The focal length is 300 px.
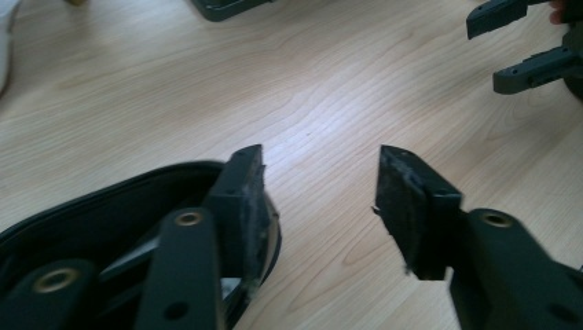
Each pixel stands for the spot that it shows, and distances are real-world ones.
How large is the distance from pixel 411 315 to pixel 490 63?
0.887ft

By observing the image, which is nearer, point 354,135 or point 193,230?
point 193,230

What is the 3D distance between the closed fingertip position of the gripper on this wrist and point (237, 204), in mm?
45

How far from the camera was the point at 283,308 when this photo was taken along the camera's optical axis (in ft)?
0.644

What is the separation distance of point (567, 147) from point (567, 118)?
1.44 inches

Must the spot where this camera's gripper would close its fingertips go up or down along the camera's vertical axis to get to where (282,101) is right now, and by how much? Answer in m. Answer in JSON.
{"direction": "up", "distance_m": 0.056}

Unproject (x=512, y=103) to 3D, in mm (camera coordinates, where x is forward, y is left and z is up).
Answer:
(302, -225, 63)

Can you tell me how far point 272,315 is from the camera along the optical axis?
19.4 centimetres

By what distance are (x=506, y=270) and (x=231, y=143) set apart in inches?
7.72

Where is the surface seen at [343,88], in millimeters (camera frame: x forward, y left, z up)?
(267, -46, 68)

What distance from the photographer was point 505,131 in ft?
0.943

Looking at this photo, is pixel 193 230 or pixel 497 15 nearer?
pixel 193 230

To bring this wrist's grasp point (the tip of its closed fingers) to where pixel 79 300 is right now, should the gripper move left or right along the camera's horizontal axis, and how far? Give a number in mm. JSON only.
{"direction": "left", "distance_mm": 47}

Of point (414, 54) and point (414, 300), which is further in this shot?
point (414, 54)

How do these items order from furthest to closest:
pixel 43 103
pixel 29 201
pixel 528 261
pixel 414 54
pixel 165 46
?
pixel 414 54
pixel 165 46
pixel 43 103
pixel 29 201
pixel 528 261

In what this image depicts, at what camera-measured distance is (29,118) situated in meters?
0.206

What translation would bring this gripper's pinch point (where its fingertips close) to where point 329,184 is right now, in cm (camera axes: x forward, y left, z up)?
(12.1, -1.9, -1.3)

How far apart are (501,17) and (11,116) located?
36.1cm

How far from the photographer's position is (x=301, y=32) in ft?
0.916

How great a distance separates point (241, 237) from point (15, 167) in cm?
20.5

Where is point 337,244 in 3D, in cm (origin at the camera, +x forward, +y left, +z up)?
(21.8, -3.3, -5.8)

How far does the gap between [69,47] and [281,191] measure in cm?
19.8

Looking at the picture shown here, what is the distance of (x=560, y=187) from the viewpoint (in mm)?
277

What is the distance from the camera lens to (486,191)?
0.851 ft

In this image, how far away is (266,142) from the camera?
234 mm

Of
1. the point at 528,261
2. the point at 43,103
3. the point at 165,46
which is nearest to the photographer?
the point at 528,261

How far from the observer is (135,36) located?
0.799 feet
